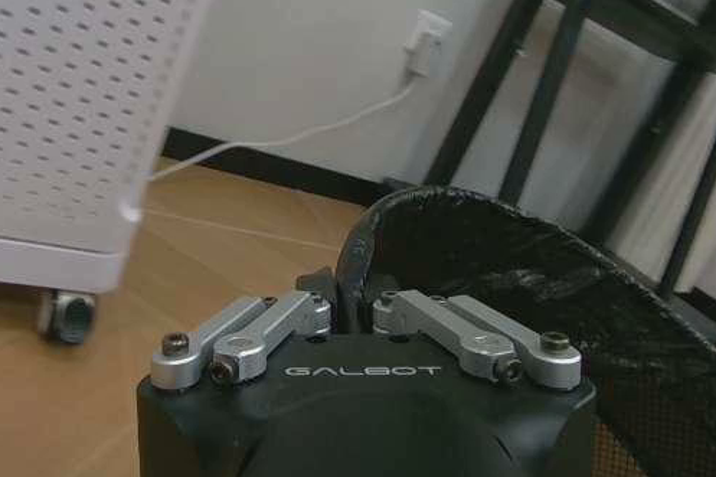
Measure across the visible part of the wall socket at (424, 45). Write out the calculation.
True size ≈ 12.9 cm
Endpoints: (414, 74), (436, 15)
Size in pixels = √((436 − 414)² + (74 − 15)²) = 63 px
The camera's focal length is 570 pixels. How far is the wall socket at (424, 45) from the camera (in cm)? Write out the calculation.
Depth = focal length × true size / size in pixels = 570 × 12.9 / 63 = 116.7 cm
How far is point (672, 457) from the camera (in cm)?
25.7
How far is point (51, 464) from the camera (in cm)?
41.7
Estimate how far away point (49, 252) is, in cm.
48.8
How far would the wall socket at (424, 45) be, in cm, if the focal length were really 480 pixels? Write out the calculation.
Depth = focal length × true size / size in pixels = 480 × 12.9 / 63 = 98.3 cm
